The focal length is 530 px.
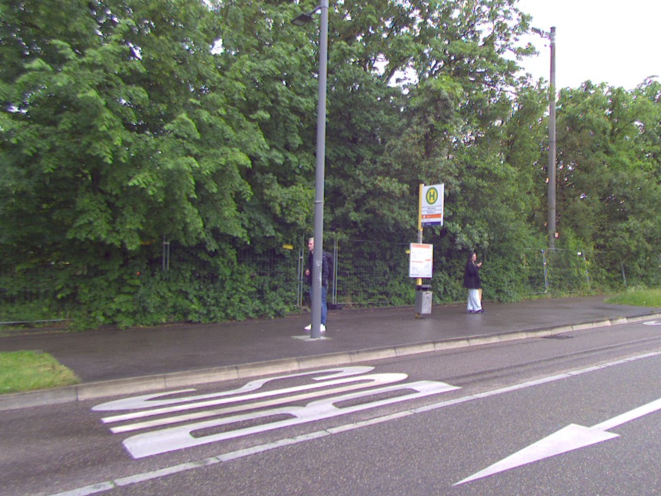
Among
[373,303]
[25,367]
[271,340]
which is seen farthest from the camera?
[373,303]

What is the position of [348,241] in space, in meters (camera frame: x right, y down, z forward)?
(0.56, -0.17, 15.99)

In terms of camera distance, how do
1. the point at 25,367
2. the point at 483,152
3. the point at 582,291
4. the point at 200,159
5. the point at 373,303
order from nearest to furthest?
the point at 25,367 → the point at 200,159 → the point at 373,303 → the point at 483,152 → the point at 582,291

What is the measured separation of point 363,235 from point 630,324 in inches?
320

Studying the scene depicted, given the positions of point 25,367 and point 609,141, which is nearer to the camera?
point 25,367

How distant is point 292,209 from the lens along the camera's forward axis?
13.5 metres

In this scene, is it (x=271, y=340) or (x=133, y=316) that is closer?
(x=271, y=340)

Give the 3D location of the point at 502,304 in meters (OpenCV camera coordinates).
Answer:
(5.67, 1.81, 16.97)

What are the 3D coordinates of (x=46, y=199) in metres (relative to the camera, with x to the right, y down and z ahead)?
(-5.85, -0.96, 11.83)

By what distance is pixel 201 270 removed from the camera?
42.8ft

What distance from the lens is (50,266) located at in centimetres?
1308

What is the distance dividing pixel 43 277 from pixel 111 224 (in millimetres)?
2069

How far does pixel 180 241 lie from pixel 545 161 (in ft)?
77.9

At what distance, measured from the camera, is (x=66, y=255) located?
1142 centimetres

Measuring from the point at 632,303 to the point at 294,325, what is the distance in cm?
1304

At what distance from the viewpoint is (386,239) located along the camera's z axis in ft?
53.6

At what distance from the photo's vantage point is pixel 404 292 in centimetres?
1673

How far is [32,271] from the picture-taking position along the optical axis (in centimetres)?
1149

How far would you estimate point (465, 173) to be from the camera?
17219 millimetres

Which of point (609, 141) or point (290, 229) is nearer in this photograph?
point (290, 229)

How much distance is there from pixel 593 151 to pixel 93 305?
24.5 meters

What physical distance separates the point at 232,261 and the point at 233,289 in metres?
0.92

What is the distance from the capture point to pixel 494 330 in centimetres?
1105
